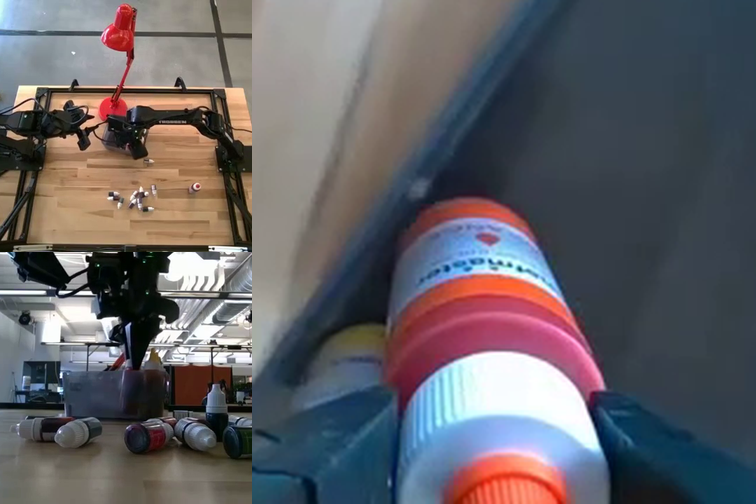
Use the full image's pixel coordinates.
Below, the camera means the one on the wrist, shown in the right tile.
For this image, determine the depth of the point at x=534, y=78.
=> roughly 0.186 metres
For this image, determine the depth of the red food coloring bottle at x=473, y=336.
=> roughly 0.106 metres
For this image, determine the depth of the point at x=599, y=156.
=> roughly 0.191 metres
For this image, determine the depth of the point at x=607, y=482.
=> roughly 0.093 metres
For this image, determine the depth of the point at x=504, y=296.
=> roughly 0.118 metres
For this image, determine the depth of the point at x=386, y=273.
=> roughly 0.190 metres
